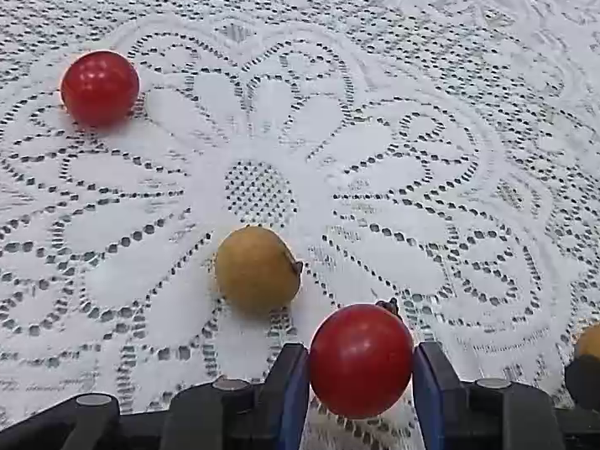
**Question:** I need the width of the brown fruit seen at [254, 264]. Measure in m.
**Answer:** 0.025 metres.

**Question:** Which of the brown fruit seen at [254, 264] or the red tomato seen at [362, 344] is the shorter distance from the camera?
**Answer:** The red tomato.

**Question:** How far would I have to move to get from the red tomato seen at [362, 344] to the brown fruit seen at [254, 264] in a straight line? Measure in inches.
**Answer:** 2.1 inches.

